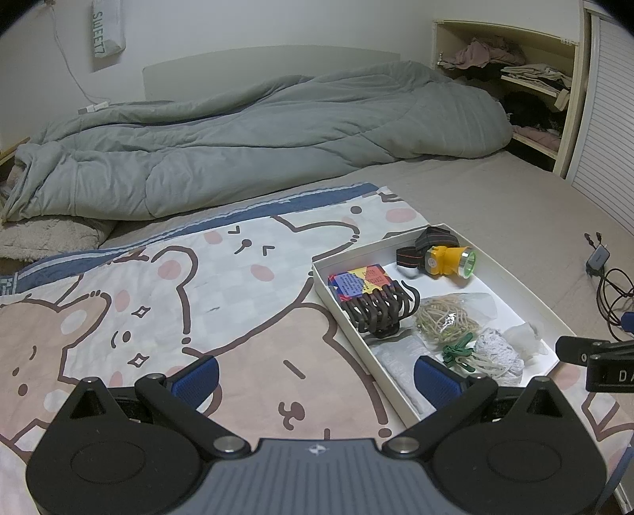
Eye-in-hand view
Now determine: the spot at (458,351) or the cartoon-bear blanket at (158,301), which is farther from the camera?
I'd go with the cartoon-bear blanket.
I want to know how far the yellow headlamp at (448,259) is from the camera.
About 0.445 m.
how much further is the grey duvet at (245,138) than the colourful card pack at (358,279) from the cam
The grey duvet at (245,138) is 0.240 m farther back.
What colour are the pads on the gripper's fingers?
Dark blue
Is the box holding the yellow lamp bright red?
No, the box is white
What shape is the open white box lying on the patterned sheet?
Rectangular
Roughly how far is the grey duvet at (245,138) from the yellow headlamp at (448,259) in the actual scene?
The distance is about 0.587 m.
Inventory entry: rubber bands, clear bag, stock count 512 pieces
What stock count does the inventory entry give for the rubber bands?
The entry gives a stock count of 512 pieces.
